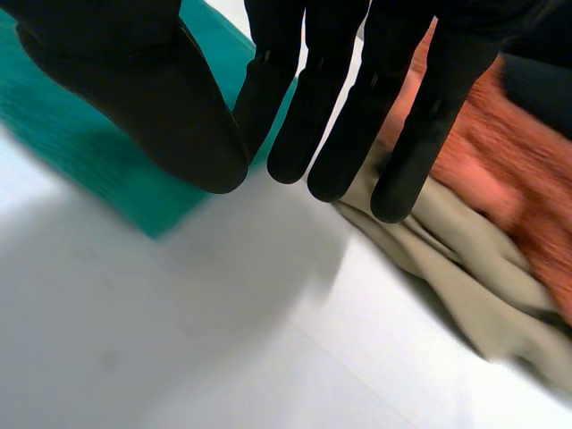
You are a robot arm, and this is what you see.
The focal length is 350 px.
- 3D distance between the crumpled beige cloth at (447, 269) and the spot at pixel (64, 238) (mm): 169
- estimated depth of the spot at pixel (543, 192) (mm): 164
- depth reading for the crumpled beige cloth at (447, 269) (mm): 179
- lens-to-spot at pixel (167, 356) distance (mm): 104
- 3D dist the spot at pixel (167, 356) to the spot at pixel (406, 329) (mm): 119
